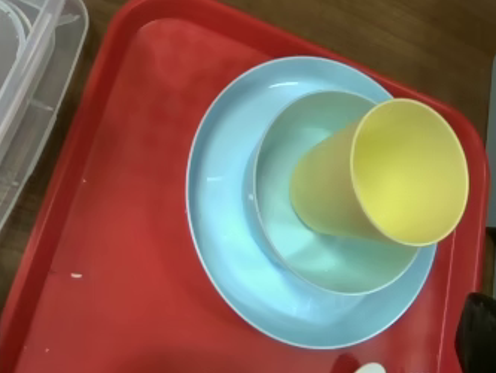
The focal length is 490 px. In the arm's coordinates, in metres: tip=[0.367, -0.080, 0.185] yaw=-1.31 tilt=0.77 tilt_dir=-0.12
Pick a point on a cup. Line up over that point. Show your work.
Cup: at (380, 178)
Going straight down, the gripper lands at: (107, 284)
Gap right in the picture: about 0.131 m
Gap up in the picture: about 0.057 m
Picture right, in the arm's axes = (cos(yaw), sin(yaw)) = (cos(-1.31), sin(-1.31)) = (0.258, -0.966)
Picture up, in the arm's axes = (-sin(yaw), cos(yaw)) = (0.966, 0.258)
Move = gap right * picture right + gap up * picture up = 0.131 * (0.258, -0.966) + 0.057 * (0.966, 0.258) = (0.089, -0.112) m
Goal = tip + move = (0.367, -0.080) + (0.089, -0.112) = (0.456, -0.192) m
Distance to move = sqrt(0.089^2 + (-0.112)^2) = 0.143 m
Lined up to begin with (within 0.02 m)? 0.143 >= 0.02, so no
